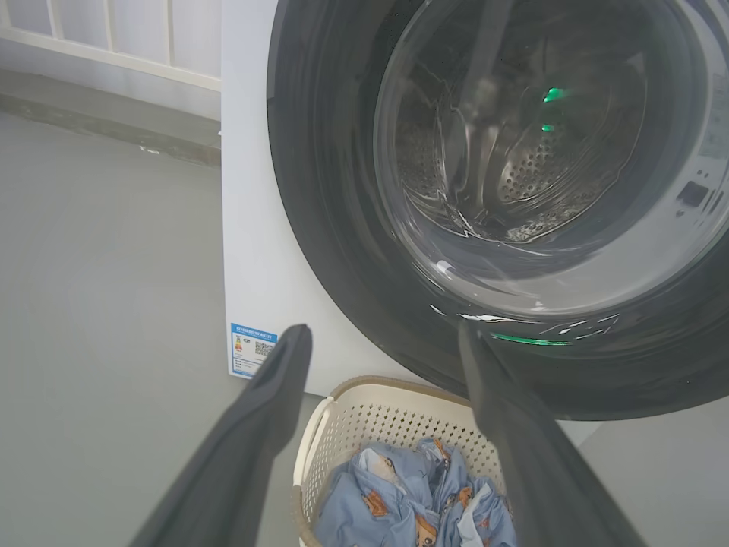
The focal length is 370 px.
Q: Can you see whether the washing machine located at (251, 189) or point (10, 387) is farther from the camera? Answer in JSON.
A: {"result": "point (10, 387)"}
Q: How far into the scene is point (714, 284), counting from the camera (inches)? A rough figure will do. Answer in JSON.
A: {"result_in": 13}
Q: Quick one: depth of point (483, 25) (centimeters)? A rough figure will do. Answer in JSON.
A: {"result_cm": 31}
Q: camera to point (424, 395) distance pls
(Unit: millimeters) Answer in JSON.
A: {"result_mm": 512}
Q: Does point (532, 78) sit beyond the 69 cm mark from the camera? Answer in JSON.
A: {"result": false}
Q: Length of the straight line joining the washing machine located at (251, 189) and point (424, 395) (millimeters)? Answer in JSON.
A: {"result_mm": 339}
